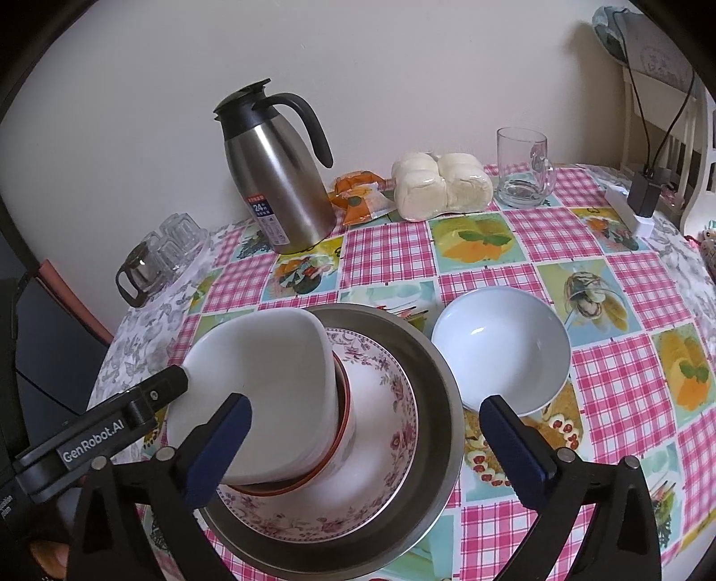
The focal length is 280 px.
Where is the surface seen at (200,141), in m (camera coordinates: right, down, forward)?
(-0.364, -0.389, 0.443)

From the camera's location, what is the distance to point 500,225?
340 mm

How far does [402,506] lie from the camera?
0.448ft

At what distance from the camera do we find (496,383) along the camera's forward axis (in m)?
0.21

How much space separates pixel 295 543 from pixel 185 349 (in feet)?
1.14

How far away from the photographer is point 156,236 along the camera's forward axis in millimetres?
548

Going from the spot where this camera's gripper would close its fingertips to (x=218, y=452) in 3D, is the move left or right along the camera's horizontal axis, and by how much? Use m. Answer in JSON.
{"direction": "left", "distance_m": 0.050}

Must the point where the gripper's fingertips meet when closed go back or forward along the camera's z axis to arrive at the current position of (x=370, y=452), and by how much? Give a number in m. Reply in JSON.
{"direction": "forward", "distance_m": 0.053}

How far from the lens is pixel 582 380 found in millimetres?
193

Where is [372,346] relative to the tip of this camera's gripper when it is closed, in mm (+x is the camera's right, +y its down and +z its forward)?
(6, -11, 92)

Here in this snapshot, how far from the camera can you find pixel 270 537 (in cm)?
13.2

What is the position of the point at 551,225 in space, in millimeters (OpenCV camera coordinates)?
(273, -131, 315)

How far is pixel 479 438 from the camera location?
0.20 m

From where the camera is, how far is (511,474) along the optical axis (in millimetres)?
73

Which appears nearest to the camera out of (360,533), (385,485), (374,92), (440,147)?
(360,533)

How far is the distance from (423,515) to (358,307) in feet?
0.58

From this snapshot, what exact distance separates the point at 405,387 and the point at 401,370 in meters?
0.01

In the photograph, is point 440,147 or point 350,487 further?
point 440,147

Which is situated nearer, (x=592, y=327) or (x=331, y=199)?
(x=592, y=327)

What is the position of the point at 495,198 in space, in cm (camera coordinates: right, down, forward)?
(21.6, -19.2, 38.5)

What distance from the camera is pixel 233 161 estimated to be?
319 mm

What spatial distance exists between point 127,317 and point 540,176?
3.015 feet

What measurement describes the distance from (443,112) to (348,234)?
0.32m

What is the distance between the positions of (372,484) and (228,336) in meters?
0.14

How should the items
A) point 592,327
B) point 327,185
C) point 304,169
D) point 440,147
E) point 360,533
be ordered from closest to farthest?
point 360,533 < point 592,327 < point 304,169 < point 440,147 < point 327,185

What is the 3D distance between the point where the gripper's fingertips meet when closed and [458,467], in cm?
8.0
